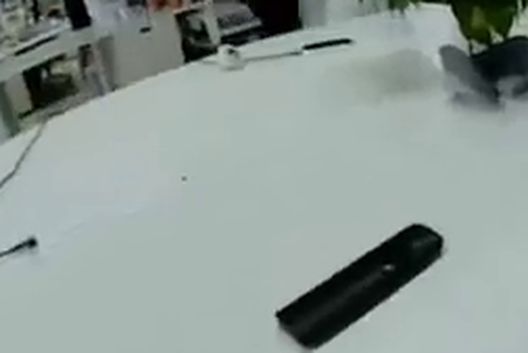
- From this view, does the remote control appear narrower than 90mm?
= Yes.
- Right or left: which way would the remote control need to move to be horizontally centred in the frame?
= left
